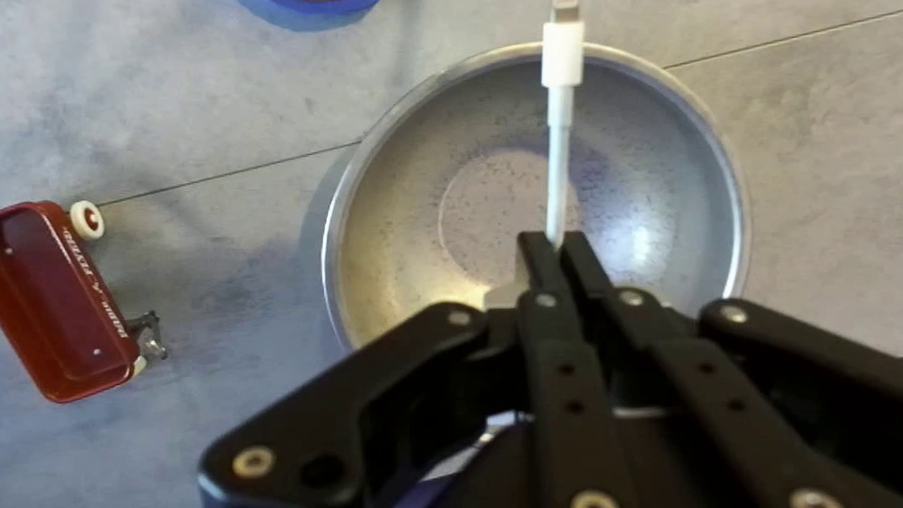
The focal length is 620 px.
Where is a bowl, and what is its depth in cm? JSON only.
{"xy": [438, 197], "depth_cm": 34.8}
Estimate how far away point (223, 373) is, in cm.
36.9
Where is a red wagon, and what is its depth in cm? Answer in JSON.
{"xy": [82, 349], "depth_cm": 32.7}
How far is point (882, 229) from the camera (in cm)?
38.7
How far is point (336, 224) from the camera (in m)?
0.267
